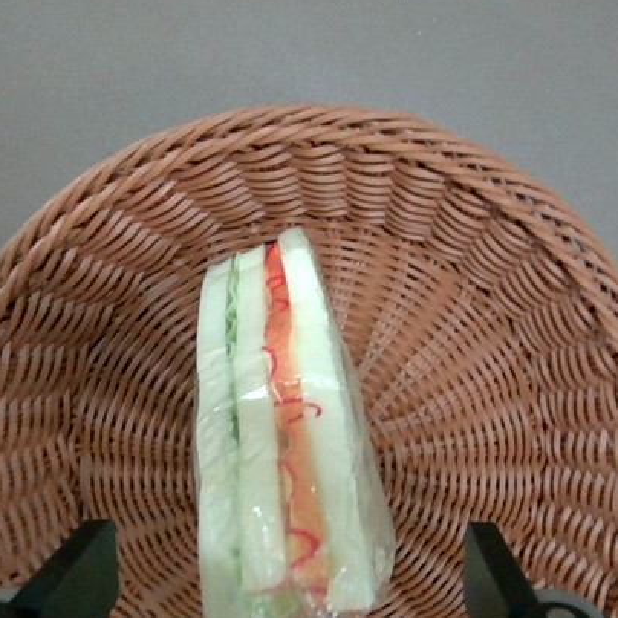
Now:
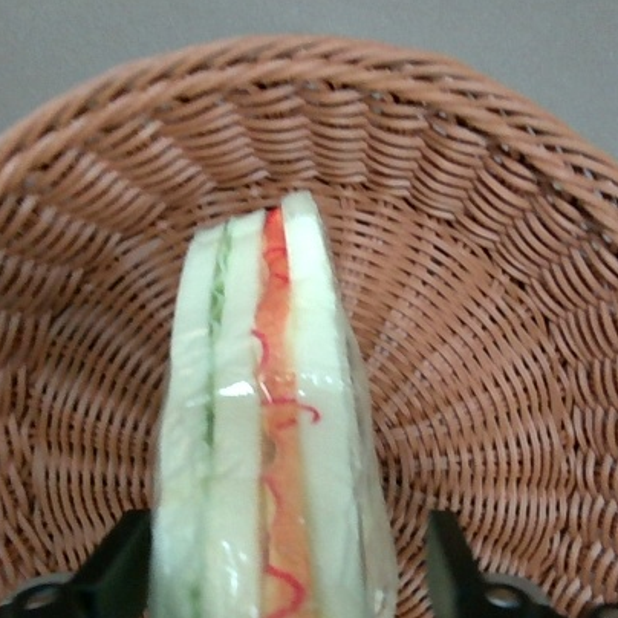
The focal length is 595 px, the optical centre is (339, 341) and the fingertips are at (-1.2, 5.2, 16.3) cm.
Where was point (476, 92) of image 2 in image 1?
[432, 140]
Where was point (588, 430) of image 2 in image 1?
[552, 412]
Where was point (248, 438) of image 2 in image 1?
[266, 431]
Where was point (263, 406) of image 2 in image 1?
[276, 405]
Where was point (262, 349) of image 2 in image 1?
[272, 361]
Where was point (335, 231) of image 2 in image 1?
[325, 258]
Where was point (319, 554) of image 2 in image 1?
[328, 512]
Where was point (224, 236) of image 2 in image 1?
[232, 269]
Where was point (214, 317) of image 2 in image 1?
[230, 338]
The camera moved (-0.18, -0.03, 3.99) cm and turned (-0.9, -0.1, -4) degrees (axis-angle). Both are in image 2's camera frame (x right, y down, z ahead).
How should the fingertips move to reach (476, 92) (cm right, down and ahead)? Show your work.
In image 1: (432, 140)
Lens distortion: small
Corrected for the turn = (432, 140) rotated by (0.9, 0.1, 4) degrees = (448, 137)
Disparity in y = 137 − 92 = 45 px
Pixels from centre = 137 − 341 = -204 px
Depth = (focal length × move down − pixels from centre × move ahead) / disparity = (595 × (-0.03) − (-204) × 3.99) / 45 = (-17.85 − (-813.96)) / 45 = 796.11 / 45 = 17.7 cm
Right of the camera = (x − centre x) × depth / focal length = (476 − 339) × 17.7 / 595 = 4.1 cm
Down from the camera = (y − centre y) × depth / focal length = (92 − 341) × 17.7 / 595 = -7.4 cm
From the fingertips = (right, down, depth) − fingertips = (4.1, -7.4, 17.7) − (-1.2, 5.2, 16.3) = (5.3, -12.6, 1.4) cm
Would the fingertips close on that exact spot? no
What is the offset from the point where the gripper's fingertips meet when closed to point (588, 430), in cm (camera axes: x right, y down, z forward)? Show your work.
In image 1: (552, 412)
Lens distortion: small
Corrected for the turn = (552, 412) rotated by (0.9, 0.1, 4) degrees = (548, 417)
Disparity in x = 548 − 588 = -40 px
Pixels from centre = 548 − 339 = 209 px
Depth = (focal length × move right − pixels from centre × move ahead) / disparity = (595 × (-0.18) − 209 × 3.99) / (-40) = (-107.1 − 833.91) / (-40) = -941.01 / (-40) = 23.5 cm
Right of the camera = (x − centre x) × depth / focal length = (588 − 339) × 23.5 / 595 = 9.8 cm
Down from the camera = (y − centre y) × depth / focal length = (430 − 341) × 23.5 / 595 = 3.5 cm
From the fingertips = (right, down, depth) − fingertips = (9.8, 3.5, 23.5) − (-1.2, 5.2, 16.3) = (11.0, -1.7, 7.2) cm
Would the fingertips close on that exact spot? no
